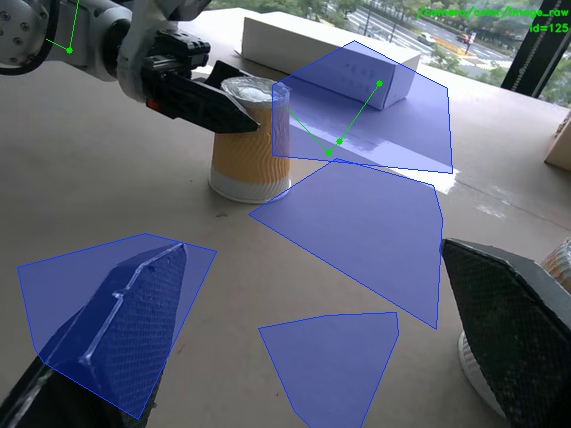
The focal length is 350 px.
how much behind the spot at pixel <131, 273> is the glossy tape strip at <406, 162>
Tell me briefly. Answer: 11.4 inches.
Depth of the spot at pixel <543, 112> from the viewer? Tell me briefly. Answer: Its depth is about 21.3 inches.
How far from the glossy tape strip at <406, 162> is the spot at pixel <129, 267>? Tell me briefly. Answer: roughly 13.2 inches
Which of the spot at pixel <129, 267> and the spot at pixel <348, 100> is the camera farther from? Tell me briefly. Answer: The more distant is the spot at pixel <348, 100>.
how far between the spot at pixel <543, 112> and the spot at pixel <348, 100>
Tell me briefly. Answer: Approximately 12.6 inches.
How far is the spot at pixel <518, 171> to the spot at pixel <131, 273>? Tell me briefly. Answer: Somewhere around 16.2 inches.
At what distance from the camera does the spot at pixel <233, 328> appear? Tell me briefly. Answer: About 7.8 inches from the camera.
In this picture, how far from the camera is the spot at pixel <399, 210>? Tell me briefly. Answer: 11.7 inches or so.
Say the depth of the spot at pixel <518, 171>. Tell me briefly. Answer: I'd say 14.5 inches.
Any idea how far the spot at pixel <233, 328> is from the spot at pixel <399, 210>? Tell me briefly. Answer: Somewhere around 6.9 inches.
